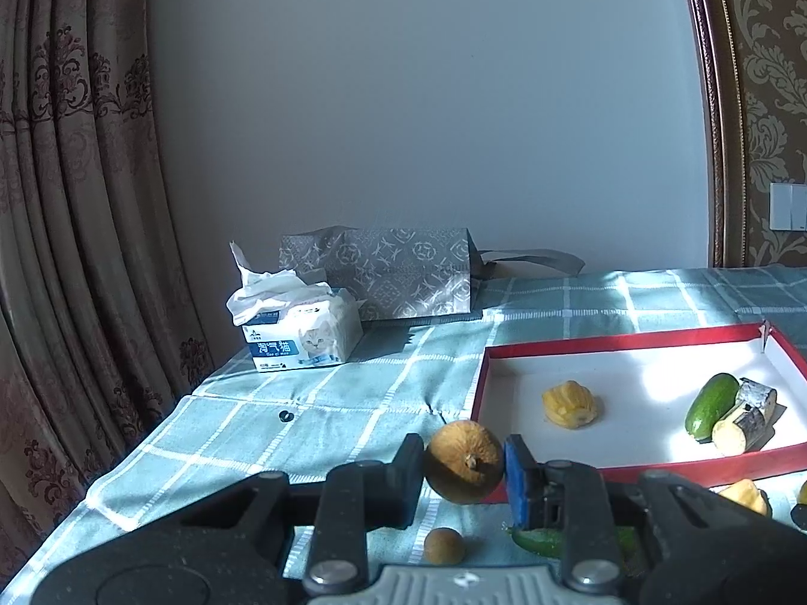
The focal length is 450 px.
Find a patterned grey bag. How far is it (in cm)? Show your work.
Position in the image: (390, 278)
Edge pixels: (386, 319), (388, 228)
Apparent span = sqrt((388 - 386)^2 + (319 - 228)^2) = 91 px
Physical span ≈ 12.5 cm
Distance from the camera = focal length * physical span / apparent span = 450 * 12.5 / 91 = 61.8 cm
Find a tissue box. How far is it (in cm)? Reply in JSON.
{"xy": [301, 330], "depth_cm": 51.0}
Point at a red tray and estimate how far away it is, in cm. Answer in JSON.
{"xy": [640, 424], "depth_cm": 35.2}
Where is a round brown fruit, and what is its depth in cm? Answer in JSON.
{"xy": [462, 461], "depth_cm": 12.6}
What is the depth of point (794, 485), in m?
0.251
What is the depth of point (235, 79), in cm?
80.4
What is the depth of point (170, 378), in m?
0.914
